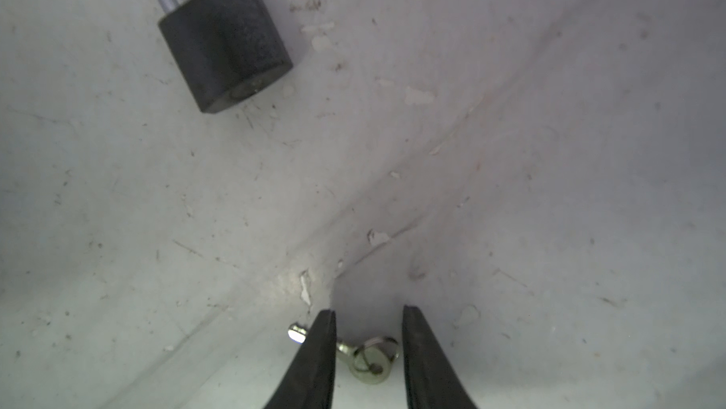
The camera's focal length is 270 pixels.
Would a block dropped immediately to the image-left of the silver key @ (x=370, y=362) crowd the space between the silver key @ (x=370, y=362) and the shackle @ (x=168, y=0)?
Yes
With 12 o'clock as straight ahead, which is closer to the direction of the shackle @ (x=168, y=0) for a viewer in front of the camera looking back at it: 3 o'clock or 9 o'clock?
3 o'clock
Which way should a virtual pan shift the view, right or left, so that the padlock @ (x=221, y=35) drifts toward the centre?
Left
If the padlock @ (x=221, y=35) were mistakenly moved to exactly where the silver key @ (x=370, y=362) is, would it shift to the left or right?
Right
